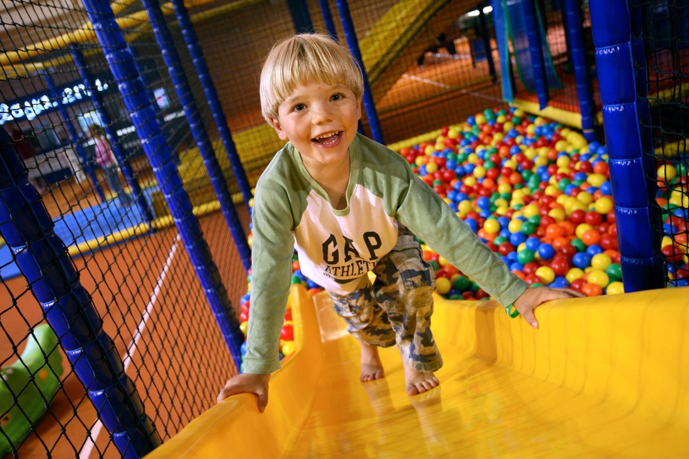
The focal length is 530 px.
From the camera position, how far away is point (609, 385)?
89 cm

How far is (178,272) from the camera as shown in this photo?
12.7ft

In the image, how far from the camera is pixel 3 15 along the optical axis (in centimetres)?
710

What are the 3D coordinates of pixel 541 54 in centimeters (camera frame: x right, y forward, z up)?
(135, 362, 120)

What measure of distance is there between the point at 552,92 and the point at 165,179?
3138 mm

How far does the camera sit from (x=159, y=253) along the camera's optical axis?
4263 millimetres

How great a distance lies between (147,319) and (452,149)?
243 cm

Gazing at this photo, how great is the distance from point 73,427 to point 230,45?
741 centimetres

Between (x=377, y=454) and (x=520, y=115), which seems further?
(x=520, y=115)

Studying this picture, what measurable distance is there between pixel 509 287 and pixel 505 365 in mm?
291

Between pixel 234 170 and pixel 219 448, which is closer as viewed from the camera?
pixel 219 448

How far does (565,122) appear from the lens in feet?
11.4

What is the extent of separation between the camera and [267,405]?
1.11 metres

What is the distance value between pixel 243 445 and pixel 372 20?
26.3 ft

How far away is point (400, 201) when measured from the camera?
116 centimetres

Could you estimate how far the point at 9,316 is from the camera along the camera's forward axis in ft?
12.9

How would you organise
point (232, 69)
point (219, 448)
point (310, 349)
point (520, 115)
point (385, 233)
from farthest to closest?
point (232, 69)
point (520, 115)
point (310, 349)
point (385, 233)
point (219, 448)

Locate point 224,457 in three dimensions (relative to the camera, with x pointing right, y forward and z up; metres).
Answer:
(-0.20, 0.87, -0.38)

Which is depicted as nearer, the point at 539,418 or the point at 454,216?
the point at 539,418

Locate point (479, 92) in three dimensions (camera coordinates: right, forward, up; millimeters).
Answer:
(1654, 6477, 1683)

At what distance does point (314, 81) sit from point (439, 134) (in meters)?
3.46

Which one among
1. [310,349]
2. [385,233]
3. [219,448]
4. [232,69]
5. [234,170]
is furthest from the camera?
[232,69]

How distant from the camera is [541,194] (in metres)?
2.85
